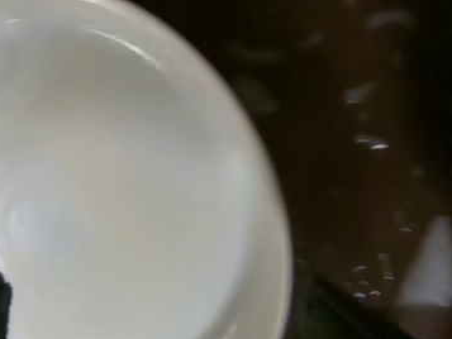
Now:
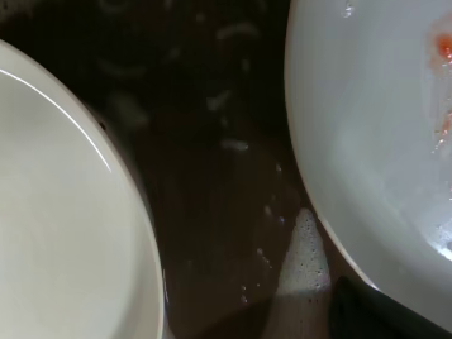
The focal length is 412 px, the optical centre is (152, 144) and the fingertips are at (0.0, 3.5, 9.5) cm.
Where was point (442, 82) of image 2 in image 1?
out of view
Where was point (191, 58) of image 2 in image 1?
[334, 45]
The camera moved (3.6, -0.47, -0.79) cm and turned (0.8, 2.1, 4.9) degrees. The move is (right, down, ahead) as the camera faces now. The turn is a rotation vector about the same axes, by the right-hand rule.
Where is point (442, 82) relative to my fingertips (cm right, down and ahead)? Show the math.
Match in image 1: out of view, so can't triangulate
Depth ~ 11.2 cm
Right of the camera = (x - centre x) * depth / focal length = (442 - 152) * 11.2 / 412 = 7.9 cm
Down from the camera = (y - centre y) * depth / focal length = (82 - 144) * 11.2 / 412 = -1.7 cm
From the fingertips = (right, down, depth) - fingertips = (7.9, -1.7, 11.2) - (0.0, 3.5, 9.5) = (7.9, -5.2, 1.7) cm
Between the fingers? no
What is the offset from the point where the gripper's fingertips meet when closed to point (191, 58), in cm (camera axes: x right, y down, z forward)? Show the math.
Match in image 1: (334, 45)
Lens distortion: small
With the camera's turn undone = (334, 45) rotated by (-0.8, -2.1, -4.9) degrees = (307, 38)
Shift in x = 307 - 191 = 116 px
Pixels from centre = 307 - 152 = 155 px
Depth = (focal length * move right - pixels from centre * move ahead) / shift = (412 * 3.6 - 155 * (-0.79)) / 116 = (1483.2 - (-122.45)) / 116 = 1605.65 / 116 = 13.8 cm
Right of the camera = (x - centre x) * depth / focal length = (191 - 152) * 13.8 / 412 = 1.3 cm
Down from the camera = (y - centre y) * depth / focal length = (58 - 144) * 13.8 / 412 = -2.9 cm
From the fingertips = (right, down, depth) - fingertips = (1.3, -2.9, 13.8) - (0.0, 3.5, 9.5) = (1.3, -6.4, 4.3) cm
Between the fingers? no
